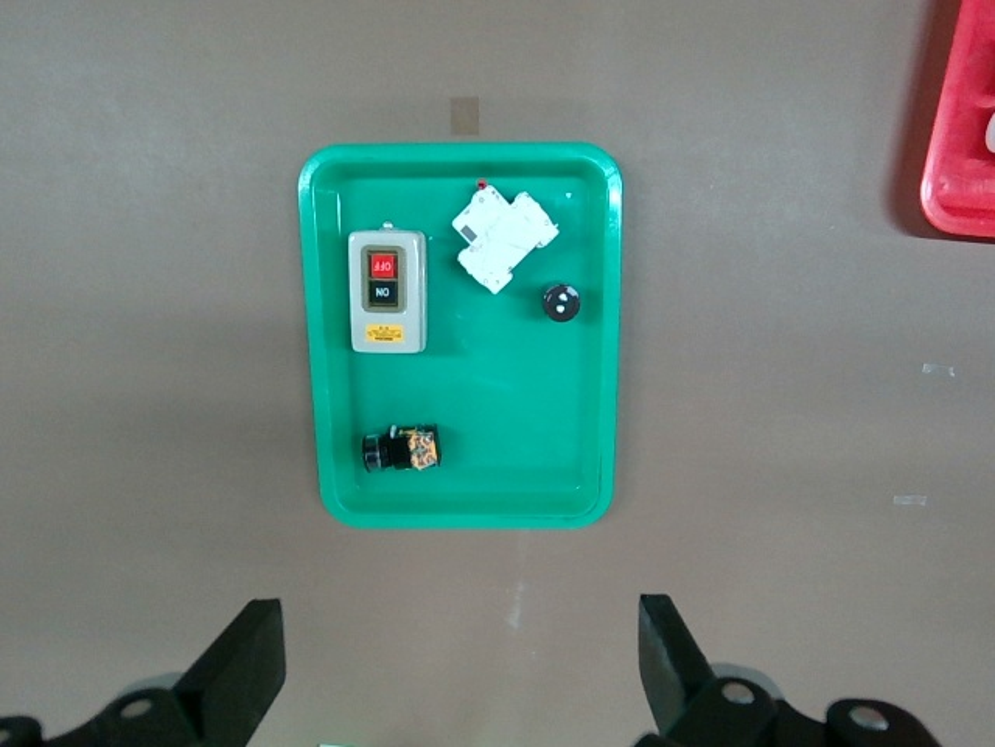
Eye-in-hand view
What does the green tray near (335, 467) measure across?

26.0 cm, roughly.

